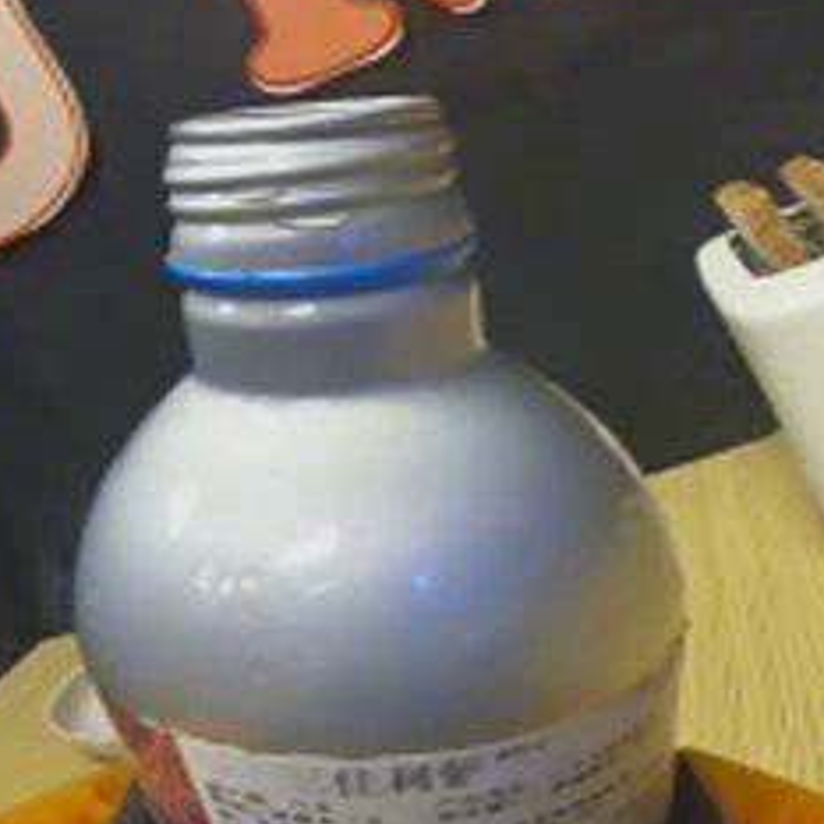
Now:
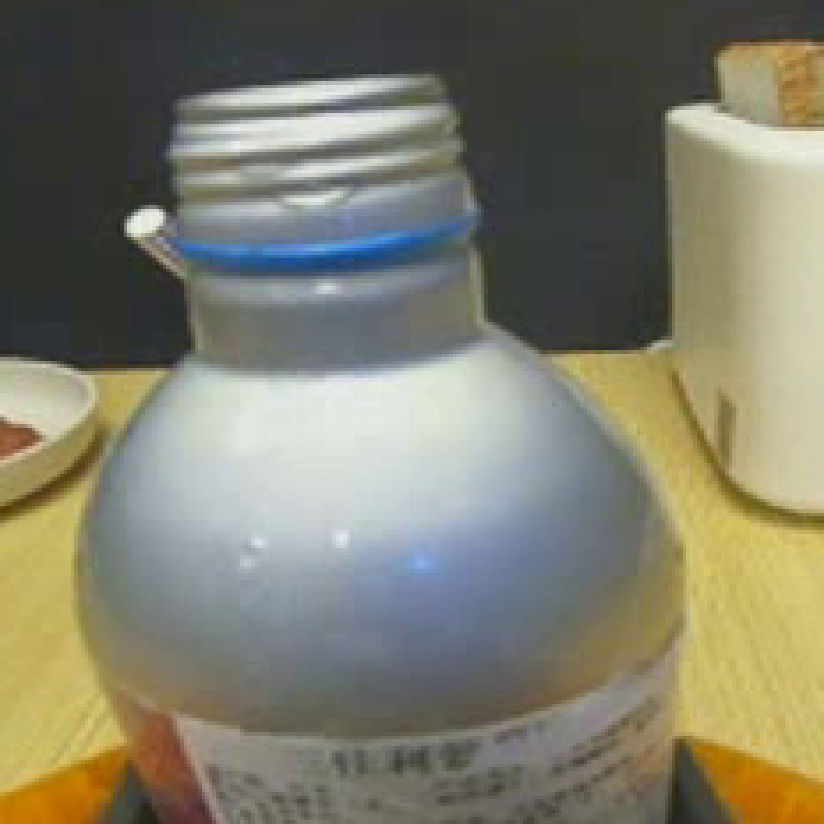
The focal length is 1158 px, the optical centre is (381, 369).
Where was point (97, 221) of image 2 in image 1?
hidden
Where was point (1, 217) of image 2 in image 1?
hidden
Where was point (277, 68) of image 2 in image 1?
hidden
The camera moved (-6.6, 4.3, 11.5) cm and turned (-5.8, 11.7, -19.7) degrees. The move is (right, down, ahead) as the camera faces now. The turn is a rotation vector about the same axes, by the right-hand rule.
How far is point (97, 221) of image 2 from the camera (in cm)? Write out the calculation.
Same point in image 1: hidden, so can't triangulate
Depth by eye ≈ 86.5 cm
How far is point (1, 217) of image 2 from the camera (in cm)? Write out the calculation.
Same point in image 1: hidden, so can't triangulate
Depth by eye ≈ 89.2 cm
